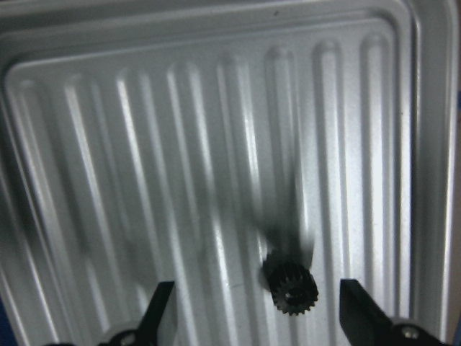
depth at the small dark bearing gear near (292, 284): 15.0 cm
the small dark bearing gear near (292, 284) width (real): 2.0 cm
